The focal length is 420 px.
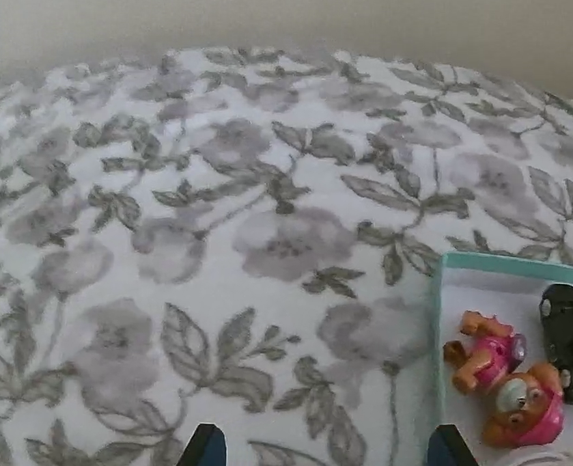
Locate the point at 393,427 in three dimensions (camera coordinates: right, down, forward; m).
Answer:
(0.054, 0.098, 0.193)

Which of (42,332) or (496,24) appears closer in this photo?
(42,332)

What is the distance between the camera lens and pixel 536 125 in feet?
1.199

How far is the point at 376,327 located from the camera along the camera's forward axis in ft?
0.759

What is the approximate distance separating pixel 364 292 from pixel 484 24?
39.4 centimetres

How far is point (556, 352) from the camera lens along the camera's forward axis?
0.617 ft

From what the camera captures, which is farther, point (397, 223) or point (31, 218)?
point (31, 218)

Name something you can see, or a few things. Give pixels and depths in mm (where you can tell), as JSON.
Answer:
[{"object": "dog", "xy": [510, 395], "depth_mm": 165}, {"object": "bedspread", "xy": [120, 266], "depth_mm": 274}, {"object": "tray", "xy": [446, 400]}]

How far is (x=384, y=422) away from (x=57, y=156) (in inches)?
14.86

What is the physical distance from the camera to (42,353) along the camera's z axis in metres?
0.233

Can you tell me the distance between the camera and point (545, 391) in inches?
6.40

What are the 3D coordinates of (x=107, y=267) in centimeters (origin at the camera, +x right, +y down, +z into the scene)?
(-12.5, 1.9, 27.4)

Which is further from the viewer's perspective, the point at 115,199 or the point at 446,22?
the point at 446,22

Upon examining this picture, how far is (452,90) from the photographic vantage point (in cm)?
40.2

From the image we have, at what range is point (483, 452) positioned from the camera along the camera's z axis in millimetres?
174

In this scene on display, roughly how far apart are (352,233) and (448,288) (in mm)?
72

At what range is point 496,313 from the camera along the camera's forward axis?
8.97 inches

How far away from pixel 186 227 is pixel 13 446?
0.614ft
